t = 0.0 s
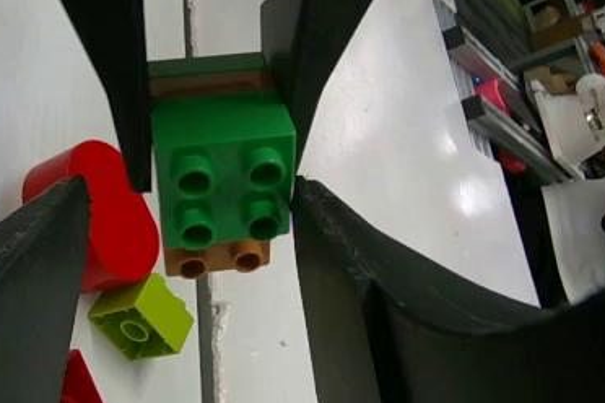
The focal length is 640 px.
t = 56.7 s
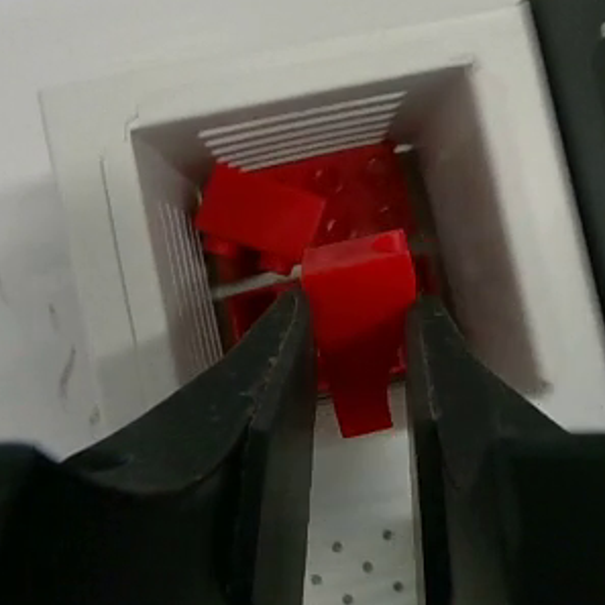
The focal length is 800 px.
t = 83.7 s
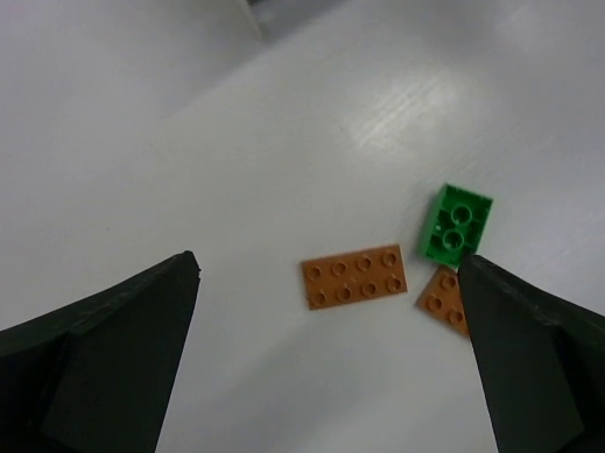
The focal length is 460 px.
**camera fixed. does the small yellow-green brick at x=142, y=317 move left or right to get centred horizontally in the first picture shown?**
Right.

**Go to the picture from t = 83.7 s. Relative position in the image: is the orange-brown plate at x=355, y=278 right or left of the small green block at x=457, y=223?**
Left.

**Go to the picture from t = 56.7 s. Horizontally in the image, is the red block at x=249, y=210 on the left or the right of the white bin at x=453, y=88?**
Left.

